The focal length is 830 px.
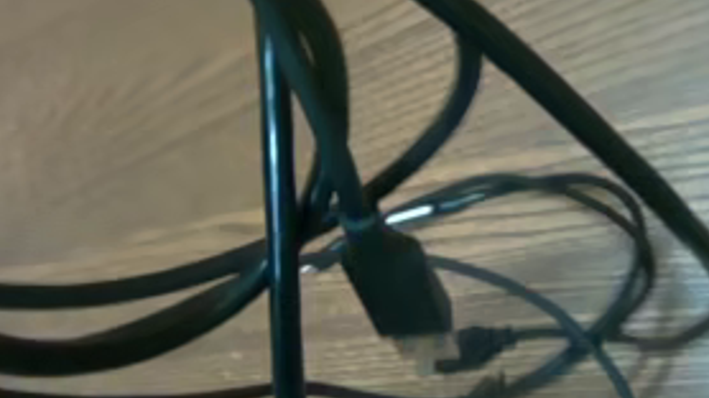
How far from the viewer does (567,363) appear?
1.176 ft

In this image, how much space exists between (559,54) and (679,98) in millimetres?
69

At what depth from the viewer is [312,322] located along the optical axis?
17.38 inches

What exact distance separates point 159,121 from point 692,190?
35.5cm

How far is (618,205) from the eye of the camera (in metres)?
0.369

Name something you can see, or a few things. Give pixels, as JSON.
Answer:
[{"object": "plug", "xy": [394, 289]}]

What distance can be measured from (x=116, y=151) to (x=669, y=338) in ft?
1.287

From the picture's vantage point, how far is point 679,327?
336 millimetres

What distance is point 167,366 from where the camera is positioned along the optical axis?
0.489 metres

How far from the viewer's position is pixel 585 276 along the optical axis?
0.367 m

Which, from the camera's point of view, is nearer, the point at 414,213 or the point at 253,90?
the point at 414,213

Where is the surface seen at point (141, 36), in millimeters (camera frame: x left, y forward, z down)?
(151, 611, -117)

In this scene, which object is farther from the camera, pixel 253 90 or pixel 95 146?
pixel 95 146

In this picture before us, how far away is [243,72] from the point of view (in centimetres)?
53.9

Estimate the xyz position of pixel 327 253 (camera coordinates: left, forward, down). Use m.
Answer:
(0.013, 0.451, 0.029)

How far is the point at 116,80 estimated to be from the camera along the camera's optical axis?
610mm

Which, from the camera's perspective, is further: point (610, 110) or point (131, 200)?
point (131, 200)

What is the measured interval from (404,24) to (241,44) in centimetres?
12.6
